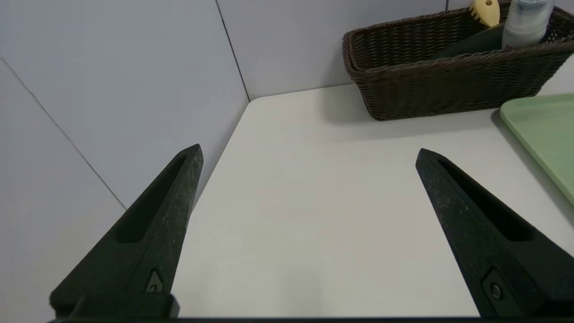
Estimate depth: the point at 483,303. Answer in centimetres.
Roughly 8.0 cm
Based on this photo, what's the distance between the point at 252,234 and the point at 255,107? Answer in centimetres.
Roughly 34.5 cm
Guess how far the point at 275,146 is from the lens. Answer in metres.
Roughly 0.486 m
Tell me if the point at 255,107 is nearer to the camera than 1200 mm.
Yes
